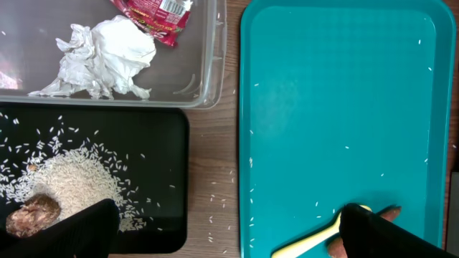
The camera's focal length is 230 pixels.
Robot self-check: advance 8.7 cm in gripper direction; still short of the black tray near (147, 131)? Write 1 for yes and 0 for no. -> 1
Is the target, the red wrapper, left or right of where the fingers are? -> left
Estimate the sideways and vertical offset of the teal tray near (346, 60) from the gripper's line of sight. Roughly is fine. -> right 17 cm, up 2 cm
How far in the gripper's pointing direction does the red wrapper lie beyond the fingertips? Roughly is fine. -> 25 cm
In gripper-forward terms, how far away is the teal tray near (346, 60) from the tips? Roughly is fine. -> 27 cm
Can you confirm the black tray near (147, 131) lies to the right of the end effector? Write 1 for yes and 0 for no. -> 0
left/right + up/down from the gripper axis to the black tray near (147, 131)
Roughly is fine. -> left 11 cm, down 7 cm
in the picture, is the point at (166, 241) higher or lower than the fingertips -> lower
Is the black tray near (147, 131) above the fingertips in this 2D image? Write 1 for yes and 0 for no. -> 1
